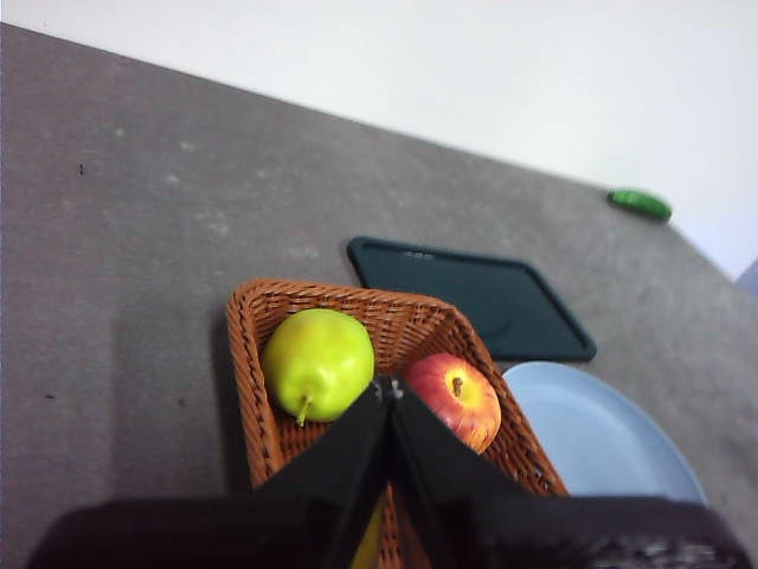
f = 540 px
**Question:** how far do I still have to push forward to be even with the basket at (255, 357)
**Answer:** 0.164 m

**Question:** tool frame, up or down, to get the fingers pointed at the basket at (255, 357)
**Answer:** down

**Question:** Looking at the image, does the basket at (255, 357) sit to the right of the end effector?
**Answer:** no

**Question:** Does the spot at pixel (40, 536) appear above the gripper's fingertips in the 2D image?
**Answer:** no

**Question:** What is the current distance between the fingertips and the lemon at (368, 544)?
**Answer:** 0.039 m

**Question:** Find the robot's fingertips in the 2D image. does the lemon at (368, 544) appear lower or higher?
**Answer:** lower

